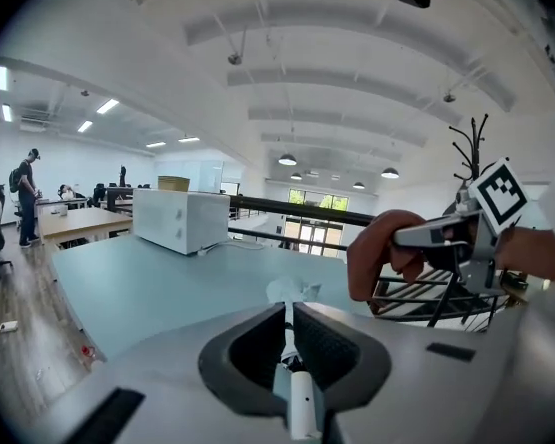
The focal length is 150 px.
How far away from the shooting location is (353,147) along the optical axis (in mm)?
4721

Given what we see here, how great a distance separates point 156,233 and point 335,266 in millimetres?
856

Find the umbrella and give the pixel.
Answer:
[301, 409]

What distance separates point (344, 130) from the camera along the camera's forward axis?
405.7 centimetres

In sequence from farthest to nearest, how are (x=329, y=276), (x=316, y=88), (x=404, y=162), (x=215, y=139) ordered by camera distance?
(x=404, y=162)
(x=215, y=139)
(x=316, y=88)
(x=329, y=276)

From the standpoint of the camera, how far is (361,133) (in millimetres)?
3911

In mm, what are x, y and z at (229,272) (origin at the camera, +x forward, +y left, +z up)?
(520, 175, -181)

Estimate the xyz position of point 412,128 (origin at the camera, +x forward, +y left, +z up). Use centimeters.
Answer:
(287.9, -366.9, 267.2)

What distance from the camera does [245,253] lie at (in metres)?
0.723

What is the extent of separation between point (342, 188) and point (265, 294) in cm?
618.7

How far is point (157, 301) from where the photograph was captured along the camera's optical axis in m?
0.304

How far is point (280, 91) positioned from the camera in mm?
3165

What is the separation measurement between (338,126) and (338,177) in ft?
7.085

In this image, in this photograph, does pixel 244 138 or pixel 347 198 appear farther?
pixel 347 198

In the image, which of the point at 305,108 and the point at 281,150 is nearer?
the point at 305,108

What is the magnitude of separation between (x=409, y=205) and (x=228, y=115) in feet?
21.108

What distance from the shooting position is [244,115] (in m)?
4.258

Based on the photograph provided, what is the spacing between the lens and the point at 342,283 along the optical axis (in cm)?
51.4

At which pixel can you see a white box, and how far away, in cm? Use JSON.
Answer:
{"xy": [181, 219], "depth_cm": 54.2}
